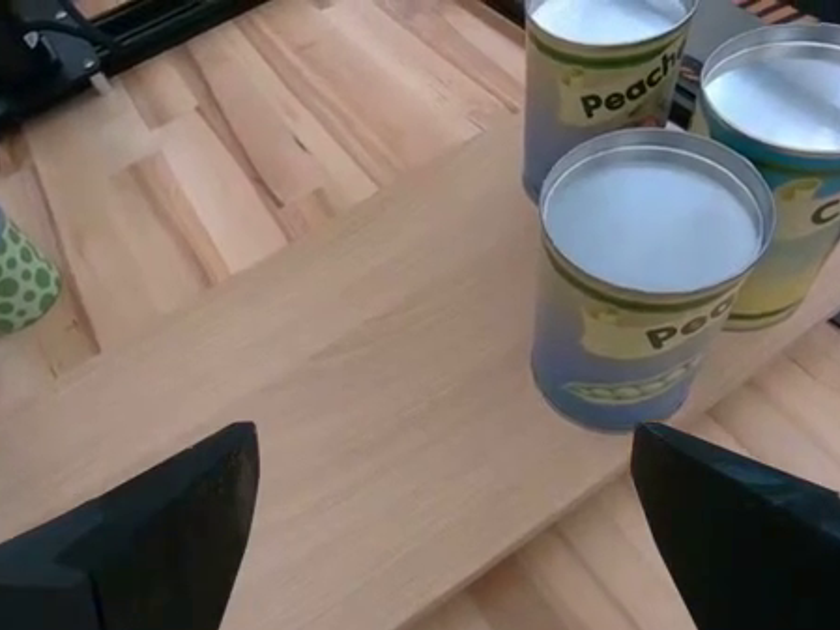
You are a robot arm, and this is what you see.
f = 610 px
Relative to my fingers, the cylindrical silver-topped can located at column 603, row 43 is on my right.
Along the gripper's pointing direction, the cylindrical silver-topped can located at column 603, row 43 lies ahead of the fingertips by 16.0 cm.
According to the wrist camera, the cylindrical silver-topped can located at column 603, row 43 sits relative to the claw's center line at 8.1 cm up.
